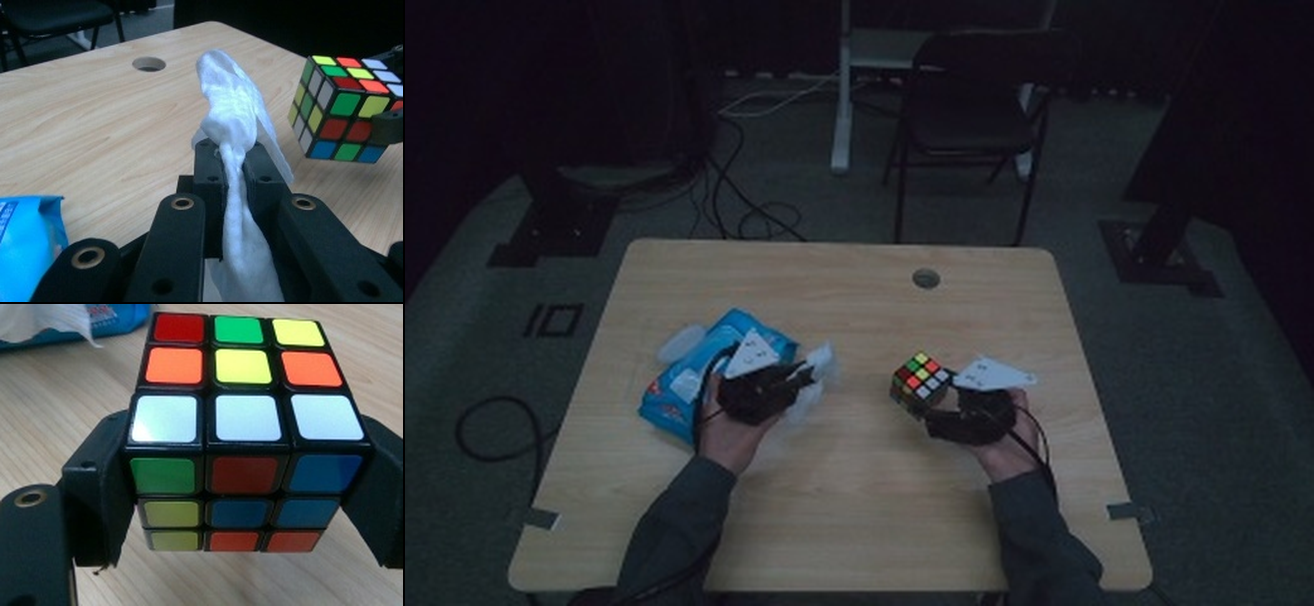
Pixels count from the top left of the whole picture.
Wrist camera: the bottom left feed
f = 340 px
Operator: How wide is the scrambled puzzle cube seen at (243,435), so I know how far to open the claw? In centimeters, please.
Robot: about 5.0 cm
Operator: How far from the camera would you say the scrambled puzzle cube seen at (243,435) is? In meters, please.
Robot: about 0.067 m
